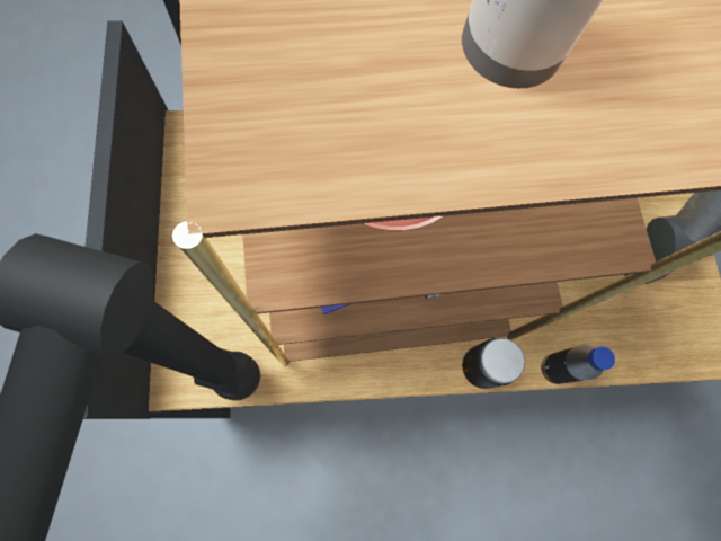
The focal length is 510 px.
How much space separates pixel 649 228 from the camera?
2.542ft

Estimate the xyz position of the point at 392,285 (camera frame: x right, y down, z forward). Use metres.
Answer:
(0.027, 0.013, 0.432)

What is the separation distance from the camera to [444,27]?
11.07 inches

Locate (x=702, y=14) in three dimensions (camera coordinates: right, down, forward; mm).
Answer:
(199, -149, 295)

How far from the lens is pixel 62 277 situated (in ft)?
0.828

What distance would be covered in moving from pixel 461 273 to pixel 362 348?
37.8 cm

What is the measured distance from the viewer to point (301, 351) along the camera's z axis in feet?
2.563

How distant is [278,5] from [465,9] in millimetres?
104

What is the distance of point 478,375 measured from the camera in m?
0.724

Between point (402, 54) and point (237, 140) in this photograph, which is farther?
point (402, 54)

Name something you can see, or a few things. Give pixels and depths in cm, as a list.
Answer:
- bottle (577, 364): 69.4 cm
- jar (493, 363): 70.0 cm

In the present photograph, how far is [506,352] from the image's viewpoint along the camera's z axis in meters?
0.705

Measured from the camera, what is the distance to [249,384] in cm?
73.5

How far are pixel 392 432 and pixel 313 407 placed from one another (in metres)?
0.227

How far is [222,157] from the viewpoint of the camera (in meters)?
0.251

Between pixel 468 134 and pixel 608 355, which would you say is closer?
pixel 468 134

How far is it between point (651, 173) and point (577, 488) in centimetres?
136.2

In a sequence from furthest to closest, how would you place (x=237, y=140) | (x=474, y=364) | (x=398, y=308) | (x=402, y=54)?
(x=474, y=364) → (x=398, y=308) → (x=402, y=54) → (x=237, y=140)
